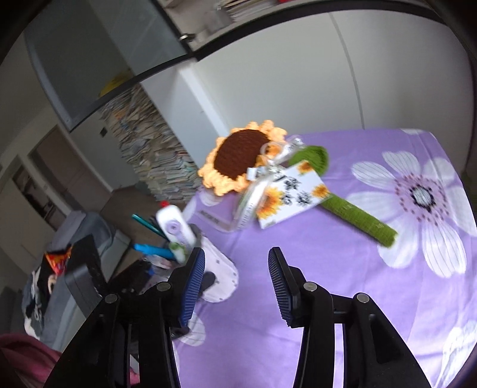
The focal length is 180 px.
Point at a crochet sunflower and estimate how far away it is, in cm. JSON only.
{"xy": [241, 155], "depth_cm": 33.8}
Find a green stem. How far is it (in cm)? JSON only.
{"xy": [358, 215], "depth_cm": 19.4}
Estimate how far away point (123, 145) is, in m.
1.21
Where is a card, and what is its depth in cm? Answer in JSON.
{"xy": [292, 194], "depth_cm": 26.0}
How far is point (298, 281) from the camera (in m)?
0.08
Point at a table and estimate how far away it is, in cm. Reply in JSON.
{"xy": [362, 271], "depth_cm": 16.5}
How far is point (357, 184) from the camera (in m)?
0.25
